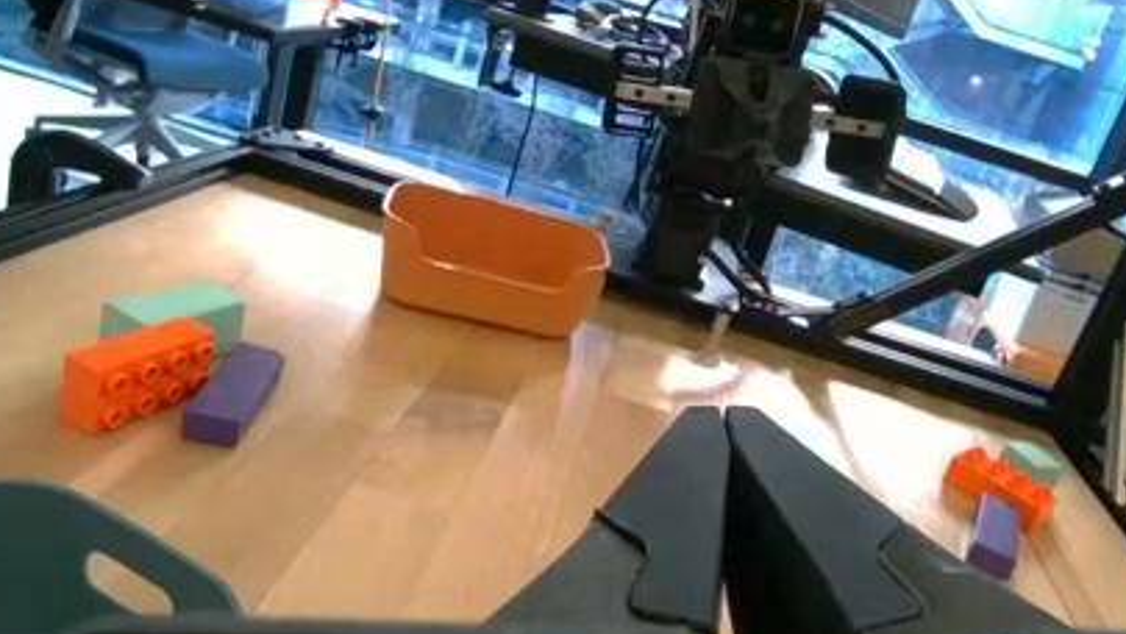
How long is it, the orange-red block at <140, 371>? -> Measured end to end, the orange-red block at <140, 371> is approximately 67 millimetres.
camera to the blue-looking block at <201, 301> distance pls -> Seen from the camera, the blue-looking block at <201, 301> lies at a depth of 458 millimetres.
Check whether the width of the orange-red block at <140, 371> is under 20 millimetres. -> nope
